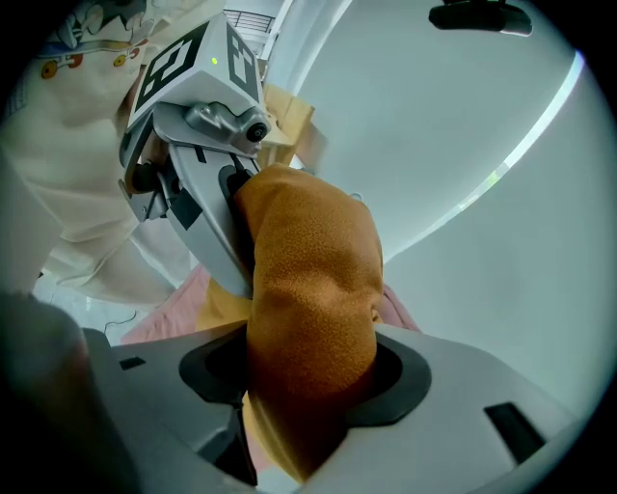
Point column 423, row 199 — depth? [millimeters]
about 514 millimeters
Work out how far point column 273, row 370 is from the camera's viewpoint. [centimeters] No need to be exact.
about 6 centimeters
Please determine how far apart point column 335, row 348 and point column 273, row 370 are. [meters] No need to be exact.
about 0.03 meters
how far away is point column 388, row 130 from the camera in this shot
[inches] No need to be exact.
about 22 inches
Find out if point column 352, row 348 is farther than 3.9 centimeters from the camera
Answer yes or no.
yes
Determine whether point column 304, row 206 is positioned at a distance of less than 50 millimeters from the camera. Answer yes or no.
no
